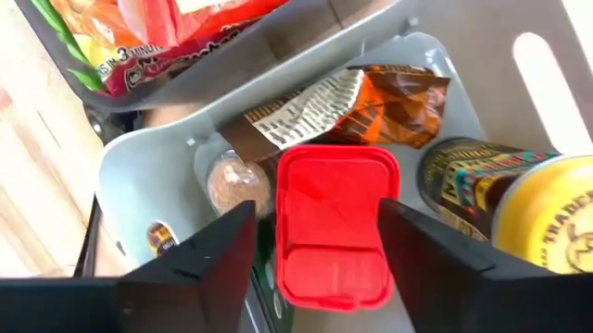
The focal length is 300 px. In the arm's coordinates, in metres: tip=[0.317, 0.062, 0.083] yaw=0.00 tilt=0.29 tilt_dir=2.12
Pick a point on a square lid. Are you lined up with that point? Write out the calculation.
Square lid: at (371, 213)
Spot straight below the gripper: (323, 209)
Gap right in the picture: about 0.018 m
Gap up in the picture: about -0.001 m
Picture right, in the arm's axes = (cos(yaw), sin(yaw)) = (cos(0.00), sin(0.00)) = (1.000, 0.000)
Picture up, in the arm's axes = (-sin(yaw), cos(yaw)) = (0.000, 1.000)
Move = gap right * picture right + gap up * picture up = 0.018 * (1.000, 0.000) + (-0.001) * (0.000, 1.000) = (0.018, -0.001) m
Goal = tip + move = (0.317, 0.062) + (0.018, -0.001) = (0.335, 0.061) m
Distance to move = sqrt(0.018^2 + (-0.001)^2) = 0.018 m
Lined up (within 0.02 m)? 0.018 < 0.02, so yes
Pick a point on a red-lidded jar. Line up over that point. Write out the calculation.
Red-lidded jar: at (334, 223)
Spot straight below the gripper: (323, 209)
Gap right in the picture: about 0.004 m
Gap up in the picture: about -0.006 m
Picture right, in the arm's axes = (cos(yaw), sin(yaw)) = (cos(0.00), sin(0.00)) = (1.000, 0.000)
Picture up, in the arm's axes = (-sin(yaw), cos(yaw)) = (0.000, 1.000)
Move = gap right * picture right + gap up * picture up = 0.004 * (1.000, 0.000) + (-0.006) * (0.000, 1.000) = (0.004, -0.006) m
Goal = tip + move = (0.317, 0.062) + (0.004, -0.006) = (0.321, 0.056) m
Distance to move = sqrt(0.004^2 + (-0.006)^2) = 0.007 m
Lined up before the move (within 0.02 m)? 0.007 < 0.02, so yes
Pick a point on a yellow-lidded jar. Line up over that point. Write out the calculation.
Yellow-lidded jar: at (519, 203)
Spot straight below the gripper: (323, 209)
Gap right in the picture: about 0.059 m
Gap up in the picture: about 0.008 m
Picture right, in the arm's axes = (cos(yaw), sin(yaw)) = (cos(0.00), sin(0.00)) = (1.000, 0.000)
Picture up, in the arm's axes = (-sin(yaw), cos(yaw)) = (0.000, 1.000)
Move = gap right * picture right + gap up * picture up = 0.059 * (1.000, 0.000) + 0.008 * (0.000, 1.000) = (0.059, 0.008) m
Goal = tip + move = (0.317, 0.062) + (0.059, 0.008) = (0.376, 0.070) m
Distance to move = sqrt(0.059^2 + 0.008^2) = 0.060 m
Lined up before the move (within 0.02 m)? 0.060 >= 0.02, so no
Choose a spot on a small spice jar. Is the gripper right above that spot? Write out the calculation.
Small spice jar: at (232, 185)
Spot straight below the gripper: (323, 209)
Gap right in the picture: about -0.044 m
Gap up in the picture: about 0.004 m
Picture right, in the arm's axes = (cos(yaw), sin(yaw)) = (cos(0.00), sin(0.00)) = (1.000, 0.000)
Picture up, in the arm's axes = (-sin(yaw), cos(yaw)) = (0.000, 1.000)
Move = gap right * picture right + gap up * picture up = -0.044 * (1.000, 0.000) + 0.004 * (0.000, 1.000) = (-0.044, 0.004) m
Goal = tip + move = (0.317, 0.062) + (-0.044, 0.004) = (0.273, 0.066) m
Distance to move = sqrt((-0.044)^2 + 0.004^2) = 0.044 m
Lined up (within 0.02 m)? 0.044 >= 0.02, so no
